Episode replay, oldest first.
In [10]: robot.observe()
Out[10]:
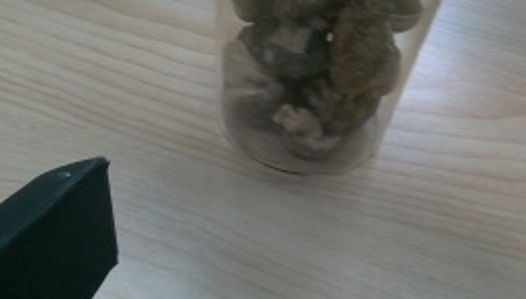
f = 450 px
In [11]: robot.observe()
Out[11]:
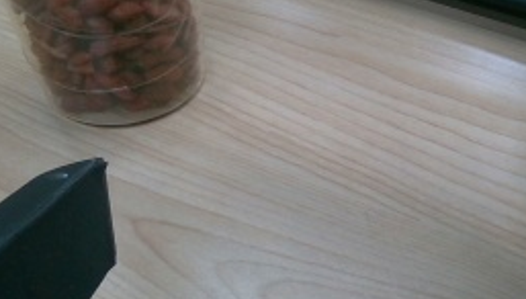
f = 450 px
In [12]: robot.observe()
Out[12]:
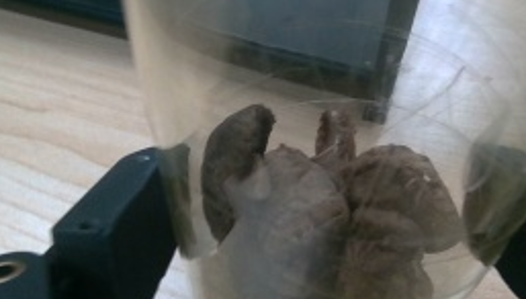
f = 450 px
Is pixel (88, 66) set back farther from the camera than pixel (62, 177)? Yes
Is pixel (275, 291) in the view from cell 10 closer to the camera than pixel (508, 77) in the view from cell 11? Yes
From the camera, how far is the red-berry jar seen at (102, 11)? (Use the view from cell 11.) ~5.5 inches
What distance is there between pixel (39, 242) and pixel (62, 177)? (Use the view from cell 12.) ~1.1 inches
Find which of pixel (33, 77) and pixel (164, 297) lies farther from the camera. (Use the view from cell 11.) Pixel (33, 77)
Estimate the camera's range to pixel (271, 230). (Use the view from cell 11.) ~5.6 inches
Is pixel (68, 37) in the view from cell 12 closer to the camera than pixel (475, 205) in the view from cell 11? No
